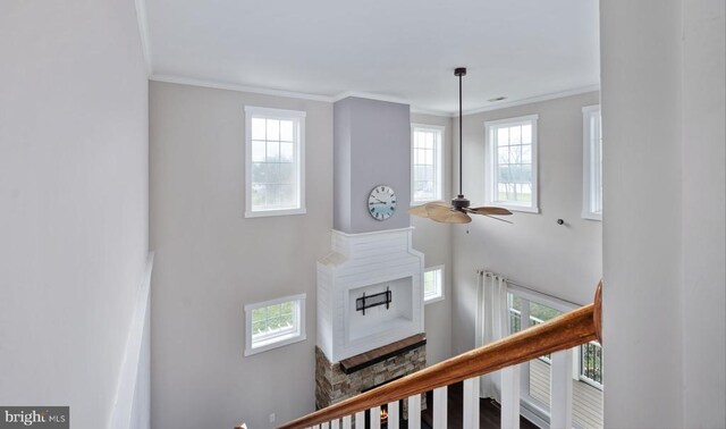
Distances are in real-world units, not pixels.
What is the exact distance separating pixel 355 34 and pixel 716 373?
3.14 meters

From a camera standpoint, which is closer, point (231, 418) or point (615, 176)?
point (615, 176)

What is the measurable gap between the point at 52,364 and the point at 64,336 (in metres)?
0.10

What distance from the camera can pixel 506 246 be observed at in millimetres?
5902

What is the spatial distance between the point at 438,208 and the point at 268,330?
10.2 feet

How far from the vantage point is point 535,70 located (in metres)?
4.07

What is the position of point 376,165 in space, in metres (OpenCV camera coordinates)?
(0.19, -0.71, 5.21)

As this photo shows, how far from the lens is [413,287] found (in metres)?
5.64

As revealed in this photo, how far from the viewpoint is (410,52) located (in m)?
3.45

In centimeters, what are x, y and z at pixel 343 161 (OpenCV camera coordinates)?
(-28, -74, 509)

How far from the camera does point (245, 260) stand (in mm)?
4680

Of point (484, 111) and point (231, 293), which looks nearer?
point (231, 293)

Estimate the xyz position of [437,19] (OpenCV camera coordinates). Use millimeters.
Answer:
(565, -1481, 2762)

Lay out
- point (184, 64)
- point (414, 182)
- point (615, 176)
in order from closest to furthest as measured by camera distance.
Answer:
point (615, 176)
point (184, 64)
point (414, 182)

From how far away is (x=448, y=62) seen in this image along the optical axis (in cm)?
374

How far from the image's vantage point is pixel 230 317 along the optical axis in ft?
15.1

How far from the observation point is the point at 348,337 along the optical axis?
5020 mm

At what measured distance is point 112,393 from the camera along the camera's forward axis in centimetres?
150

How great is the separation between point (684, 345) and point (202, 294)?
15.4ft

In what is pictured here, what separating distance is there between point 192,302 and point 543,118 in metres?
5.39

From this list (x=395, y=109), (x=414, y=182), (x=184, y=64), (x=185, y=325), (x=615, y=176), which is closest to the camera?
(x=615, y=176)

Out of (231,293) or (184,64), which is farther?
(231,293)

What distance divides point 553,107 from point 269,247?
4447 mm
